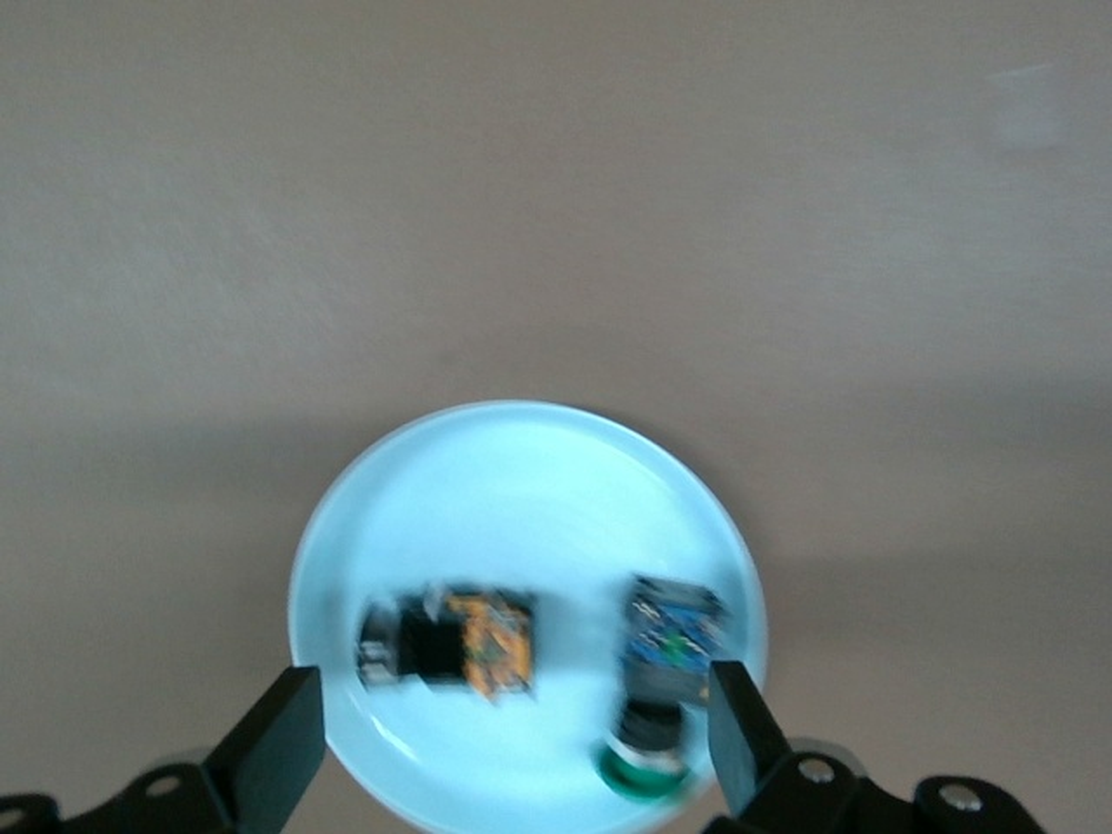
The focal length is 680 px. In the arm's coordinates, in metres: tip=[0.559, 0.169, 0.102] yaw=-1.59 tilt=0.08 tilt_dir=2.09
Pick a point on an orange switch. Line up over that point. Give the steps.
Orange switch: at (457, 636)
Where the gripper would land: (555, 543)
Gap right in the image: about -0.033 m
Gap up in the image: about -0.027 m
Image right, in the arm's axes = (cos(yaw), sin(yaw)) = (cos(-1.59), sin(-1.59)) = (-0.019, -1.000)
Image up, in the arm's axes = (-sin(yaw), cos(yaw)) = (1.000, -0.019)
Move = gap right * image right + gap up * image up = -0.033 * (-0.019, -1.000) + (-0.027) * (1.000, -0.019) = (-0.026, 0.034) m
Target = tip + move = (0.559, 0.169) + (-0.026, 0.034) = (0.533, 0.203) m
Length of the move = sqrt((-0.026)^2 + 0.034^2) = 0.043 m
Already lined up (within 0.02 m)? 0.043 >= 0.02, so no
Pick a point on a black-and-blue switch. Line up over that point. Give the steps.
Black-and-blue switch: at (675, 629)
Where the gripper would land: (555, 543)
Gap right in the image: about 0.047 m
Gap up in the image: about -0.026 m
Image right, in the arm's axes = (cos(yaw), sin(yaw)) = (cos(-1.59), sin(-1.59)) = (-0.019, -1.000)
Image up, in the arm's axes = (-sin(yaw), cos(yaw)) = (1.000, -0.019)
Move = gap right * image right + gap up * image up = 0.047 * (-0.019, -1.000) + (-0.026) * (1.000, -0.019) = (-0.027, -0.047) m
Target = tip + move = (0.559, 0.169) + (-0.027, -0.047) = (0.532, 0.122) m
Length of the move = sqrt((-0.027)^2 + (-0.047)^2) = 0.054 m
Already lined up (within 0.02 m)? 0.054 >= 0.02, so no
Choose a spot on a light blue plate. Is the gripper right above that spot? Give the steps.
Light blue plate: at (522, 494)
Where the gripper would land: (555, 543)
Gap right in the image: about -0.012 m
Gap up in the image: about 0.020 m
Image right, in the arm's axes = (cos(yaw), sin(yaw)) = (cos(-1.59), sin(-1.59)) = (-0.019, -1.000)
Image up, in the arm's axes = (-sin(yaw), cos(yaw)) = (1.000, -0.019)
Move = gap right * image right + gap up * image up = -0.012 * (-0.019, -1.000) + 0.020 * (1.000, -0.019) = (0.020, 0.012) m
Target = tip + move = (0.559, 0.169) + (0.020, 0.012) = (0.579, 0.181) m
Length of the move = sqrt(0.020^2 + 0.012^2) = 0.023 m
Lined up (within 0.02 m)? 0.023 >= 0.02, so no
